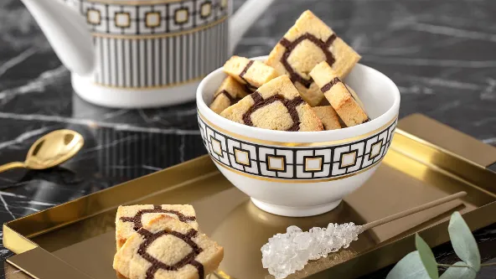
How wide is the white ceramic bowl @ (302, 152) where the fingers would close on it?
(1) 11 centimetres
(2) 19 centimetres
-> (1)
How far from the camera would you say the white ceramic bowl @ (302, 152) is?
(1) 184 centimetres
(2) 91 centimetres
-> (2)
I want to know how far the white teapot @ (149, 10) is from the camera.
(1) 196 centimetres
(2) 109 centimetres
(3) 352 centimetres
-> (2)
